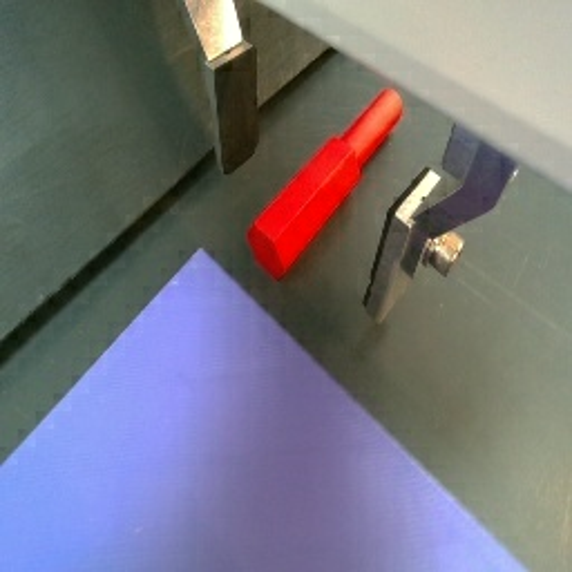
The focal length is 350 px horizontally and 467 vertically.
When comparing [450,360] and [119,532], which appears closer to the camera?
[119,532]

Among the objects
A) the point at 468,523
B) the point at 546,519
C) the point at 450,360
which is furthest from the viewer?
the point at 450,360

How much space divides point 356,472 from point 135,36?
16.4 centimetres

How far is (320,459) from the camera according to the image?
0.228 ft

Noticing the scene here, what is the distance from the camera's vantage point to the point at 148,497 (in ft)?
0.220

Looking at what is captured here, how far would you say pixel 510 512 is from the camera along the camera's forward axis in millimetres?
113

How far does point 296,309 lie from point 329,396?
0.074 m

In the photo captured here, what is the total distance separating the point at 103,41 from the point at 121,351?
12.1cm

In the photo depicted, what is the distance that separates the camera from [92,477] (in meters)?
0.069

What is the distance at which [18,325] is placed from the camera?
0.454ft

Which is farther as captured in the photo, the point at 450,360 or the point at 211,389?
the point at 450,360

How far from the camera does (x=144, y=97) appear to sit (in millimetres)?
159

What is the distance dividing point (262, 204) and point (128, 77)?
0.242ft

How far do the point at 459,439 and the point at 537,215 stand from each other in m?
0.099

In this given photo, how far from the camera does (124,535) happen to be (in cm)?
6.5

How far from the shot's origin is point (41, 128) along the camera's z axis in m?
0.139

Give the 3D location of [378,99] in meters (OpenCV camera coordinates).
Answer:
(0.052, -0.074, 0.181)

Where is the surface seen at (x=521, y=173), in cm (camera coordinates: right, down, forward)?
(12.5, -4.5, 17.9)

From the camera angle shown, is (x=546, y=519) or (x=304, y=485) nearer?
(x=304, y=485)

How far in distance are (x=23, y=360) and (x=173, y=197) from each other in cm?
8.4

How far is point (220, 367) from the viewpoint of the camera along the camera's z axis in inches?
3.08

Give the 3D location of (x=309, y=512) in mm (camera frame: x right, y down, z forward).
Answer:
(6, 32, 66)

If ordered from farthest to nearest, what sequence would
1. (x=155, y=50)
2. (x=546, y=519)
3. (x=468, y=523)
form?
(x=155, y=50) > (x=546, y=519) > (x=468, y=523)
